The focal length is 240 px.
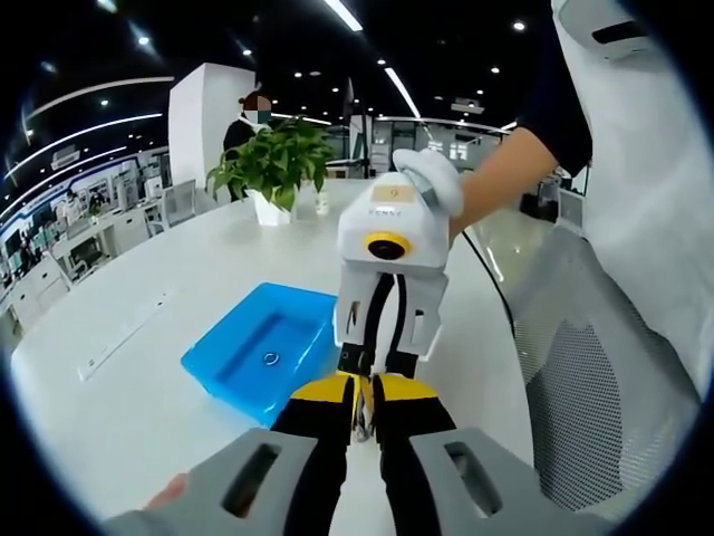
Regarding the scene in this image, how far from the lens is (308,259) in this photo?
1.624 ft

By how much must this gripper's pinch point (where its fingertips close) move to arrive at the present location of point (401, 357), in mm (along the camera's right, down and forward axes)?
(24, 4, 43)

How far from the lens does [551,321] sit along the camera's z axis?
0.25 metres

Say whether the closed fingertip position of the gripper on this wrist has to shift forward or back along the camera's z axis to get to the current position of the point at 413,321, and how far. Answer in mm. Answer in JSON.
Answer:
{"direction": "forward", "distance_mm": 52}

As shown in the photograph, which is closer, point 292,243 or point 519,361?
point 519,361

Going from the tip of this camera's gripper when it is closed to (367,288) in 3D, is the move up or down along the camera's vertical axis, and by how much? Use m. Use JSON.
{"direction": "up", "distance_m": 0.043}

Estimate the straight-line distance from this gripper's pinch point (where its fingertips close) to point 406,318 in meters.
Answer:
0.07

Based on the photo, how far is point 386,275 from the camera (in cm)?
19.1

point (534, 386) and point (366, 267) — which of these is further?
point (534, 386)

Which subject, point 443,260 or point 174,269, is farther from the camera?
point 174,269

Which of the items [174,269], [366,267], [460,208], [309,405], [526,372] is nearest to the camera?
[309,405]

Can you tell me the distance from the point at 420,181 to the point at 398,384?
0.387 feet

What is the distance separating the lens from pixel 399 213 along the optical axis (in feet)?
0.42

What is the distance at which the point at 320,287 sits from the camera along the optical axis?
40.0 cm

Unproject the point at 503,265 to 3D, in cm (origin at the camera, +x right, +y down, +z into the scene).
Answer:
(152.9, -4.4, 222.3)

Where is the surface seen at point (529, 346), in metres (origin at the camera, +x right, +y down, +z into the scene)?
(0.242, 0.112, 0.266)

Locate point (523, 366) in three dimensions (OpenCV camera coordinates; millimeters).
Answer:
(228, 137, 255)

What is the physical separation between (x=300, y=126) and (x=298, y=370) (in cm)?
66.9

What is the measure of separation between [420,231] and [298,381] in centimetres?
16.5

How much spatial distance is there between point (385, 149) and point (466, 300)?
5.79m

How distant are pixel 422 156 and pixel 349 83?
6.290 feet

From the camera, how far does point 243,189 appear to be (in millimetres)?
627

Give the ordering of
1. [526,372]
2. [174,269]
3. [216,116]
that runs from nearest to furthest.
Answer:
[526,372]
[174,269]
[216,116]

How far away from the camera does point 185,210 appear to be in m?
2.00

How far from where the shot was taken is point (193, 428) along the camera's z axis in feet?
0.50

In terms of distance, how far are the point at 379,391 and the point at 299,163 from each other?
0.64 m

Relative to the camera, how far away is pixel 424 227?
0.13 metres
